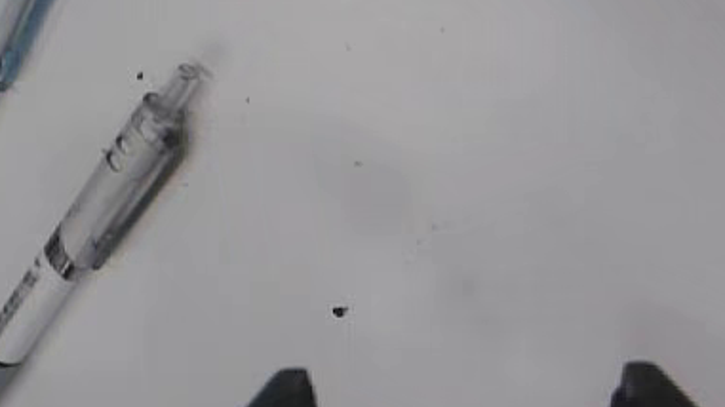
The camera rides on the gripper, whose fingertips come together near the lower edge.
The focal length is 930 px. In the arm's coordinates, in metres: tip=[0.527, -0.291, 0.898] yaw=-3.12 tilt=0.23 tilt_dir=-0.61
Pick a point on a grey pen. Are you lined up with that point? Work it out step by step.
Grey pen: at (143, 156)
Where the gripper would land: (531, 174)
Offset right in the picture: about -0.095 m
Offset up in the picture: about 0.002 m
Picture right, in the arm's axes = (cos(yaw), sin(yaw)) = (cos(-3.12), sin(-3.12)) = (-1.000, -0.022)
Picture up, in the arm's axes = (-sin(yaw), cos(yaw)) = (0.022, -1.000)
Move = offset right * picture right + offset up * picture up = -0.095 * (-1.000, -0.022) + 0.002 * (0.022, -1.000) = (0.095, 0.000) m
New position = tip + move = (0.527, -0.291) + (0.095, 0.000) = (0.622, -0.291) m
Distance to move = sqrt(0.095^2 + 0.000^2) = 0.095 m
Lined up (within 0.02 m)? 0.095 >= 0.02, so no
